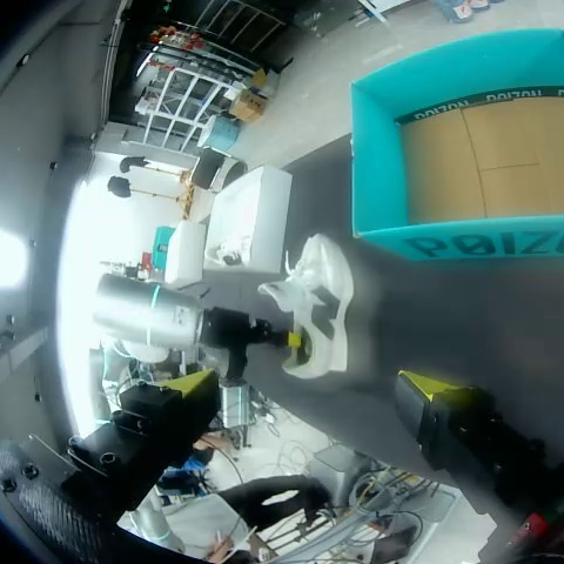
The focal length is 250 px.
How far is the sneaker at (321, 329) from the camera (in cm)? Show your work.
True span ≈ 22.8 cm
Opposite edges: (298, 261), (335, 371)
Apparent span = √((335 - 298)² + (371 - 261)²) = 116 px
Depth = focal length · true span / apparent span = 250 · 22.8 / 116 = 49.1 cm
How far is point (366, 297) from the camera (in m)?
0.46
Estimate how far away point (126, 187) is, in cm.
319.6
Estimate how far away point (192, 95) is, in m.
2.86
